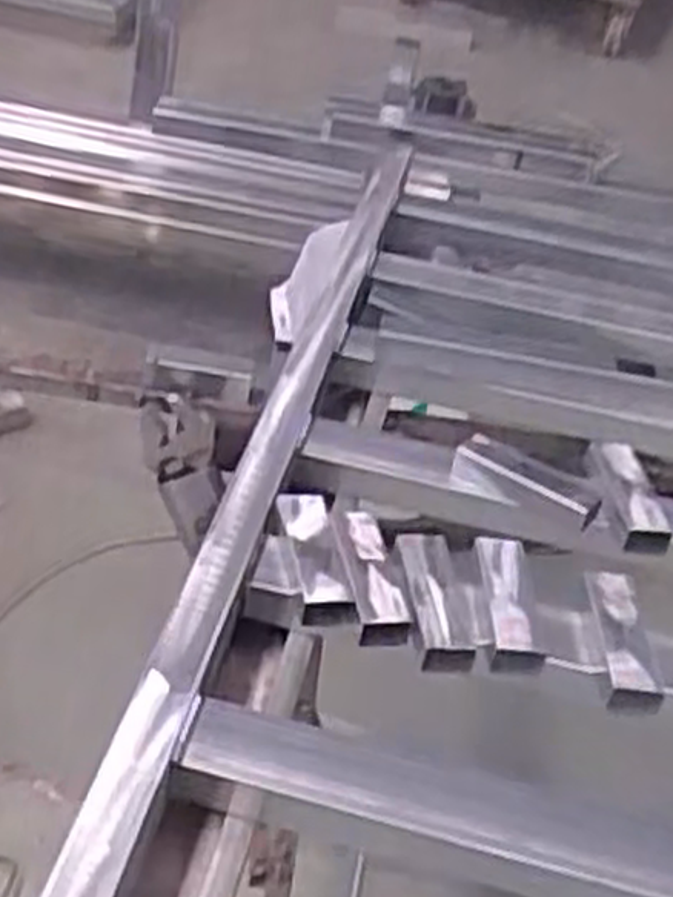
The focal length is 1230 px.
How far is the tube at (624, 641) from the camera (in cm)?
72.9
